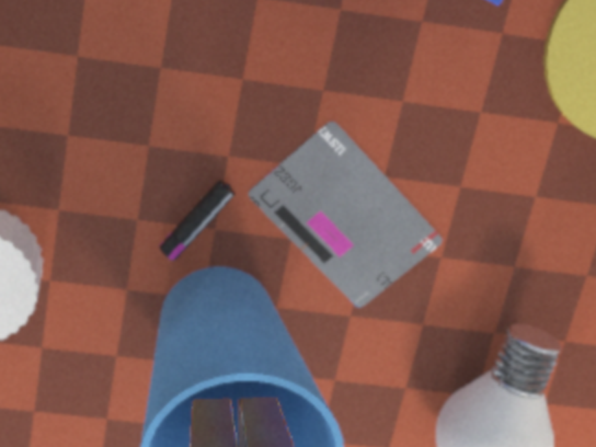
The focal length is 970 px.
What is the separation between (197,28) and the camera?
0.424m

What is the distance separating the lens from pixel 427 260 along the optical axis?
0.490 m

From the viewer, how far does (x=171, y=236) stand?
454mm

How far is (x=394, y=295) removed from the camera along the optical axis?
49.5 cm

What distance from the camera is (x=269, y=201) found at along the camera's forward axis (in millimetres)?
463

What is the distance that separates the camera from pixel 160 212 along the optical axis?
0.457m
